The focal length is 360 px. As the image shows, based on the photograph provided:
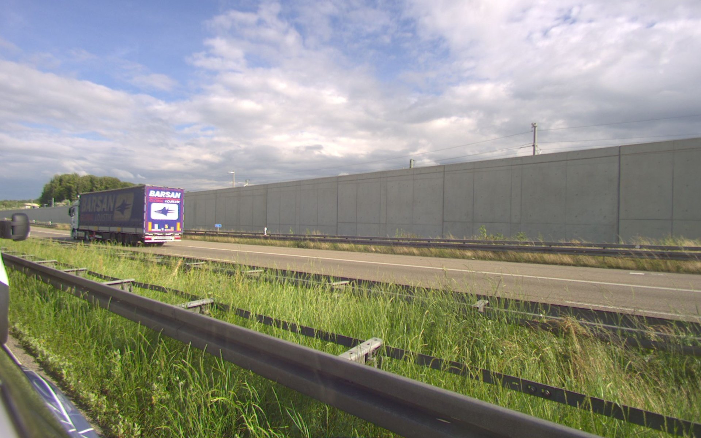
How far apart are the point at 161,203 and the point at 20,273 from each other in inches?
594

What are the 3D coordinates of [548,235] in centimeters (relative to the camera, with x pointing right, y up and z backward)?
(1203, -103, -2157)

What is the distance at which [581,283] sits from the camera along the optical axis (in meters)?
10.1

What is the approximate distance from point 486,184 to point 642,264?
10847 mm

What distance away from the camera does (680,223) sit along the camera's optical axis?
58.8 ft

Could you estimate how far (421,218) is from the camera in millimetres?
26956

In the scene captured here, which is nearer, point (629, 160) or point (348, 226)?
point (629, 160)

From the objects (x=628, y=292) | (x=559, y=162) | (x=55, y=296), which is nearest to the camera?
(x=55, y=296)

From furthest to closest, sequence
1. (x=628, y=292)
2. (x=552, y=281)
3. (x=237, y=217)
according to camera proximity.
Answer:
(x=237, y=217)
(x=552, y=281)
(x=628, y=292)

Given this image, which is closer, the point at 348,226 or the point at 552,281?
the point at 552,281

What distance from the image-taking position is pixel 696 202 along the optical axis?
1753 centimetres

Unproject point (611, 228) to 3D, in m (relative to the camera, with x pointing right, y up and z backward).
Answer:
(14.37, -0.55, -19.61)

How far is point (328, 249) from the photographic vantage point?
2429 centimetres

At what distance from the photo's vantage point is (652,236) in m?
18.6

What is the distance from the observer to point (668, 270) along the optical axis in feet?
43.8

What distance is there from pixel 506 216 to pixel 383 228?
936 cm

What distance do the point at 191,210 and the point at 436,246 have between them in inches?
603

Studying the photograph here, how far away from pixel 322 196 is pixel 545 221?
18394 millimetres

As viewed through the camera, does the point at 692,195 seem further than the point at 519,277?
Yes

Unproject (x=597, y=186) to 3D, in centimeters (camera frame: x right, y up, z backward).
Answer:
(1391, 168, -2007)

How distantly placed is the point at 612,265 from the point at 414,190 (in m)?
14.4

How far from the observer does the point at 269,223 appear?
38.3 m

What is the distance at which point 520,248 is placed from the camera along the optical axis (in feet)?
55.6
